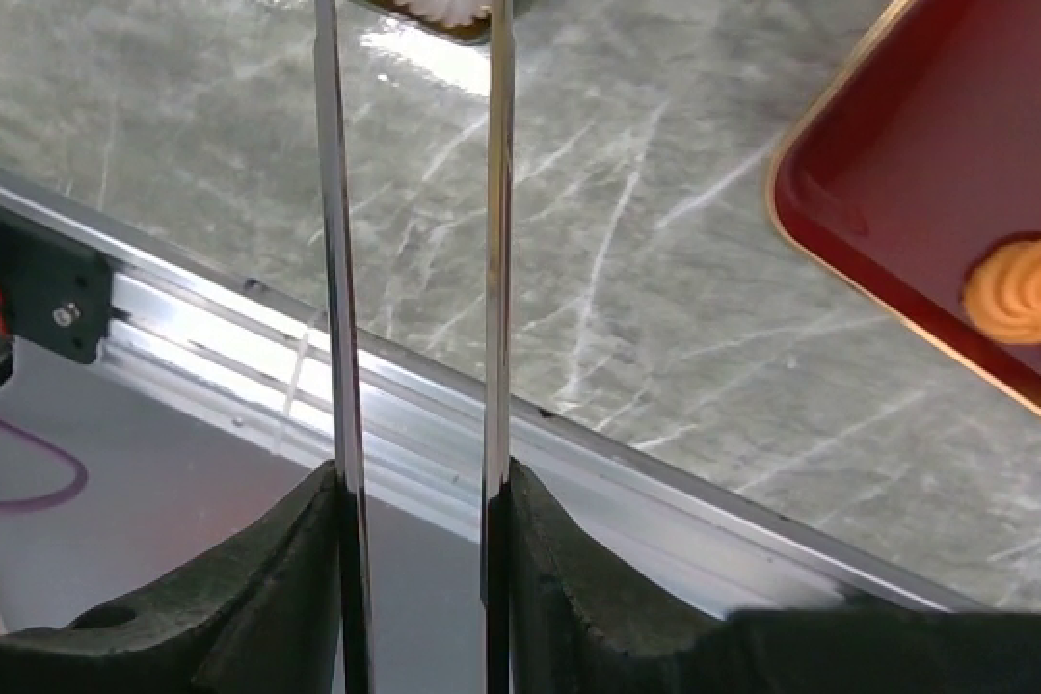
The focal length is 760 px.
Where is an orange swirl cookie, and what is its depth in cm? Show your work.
Position in the image: (1009, 292)
Opposite edges: (1008, 243), (1008, 344)
Size in pixels = 344 - 243 = 101 px
Actual size ~ 3.7 cm
Depth = focal length * actual size / size in pixels = 760 * 3.7 / 101 = 27.8 cm
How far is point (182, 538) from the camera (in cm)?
48.2
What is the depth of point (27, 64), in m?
0.333
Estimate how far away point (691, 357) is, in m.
0.331
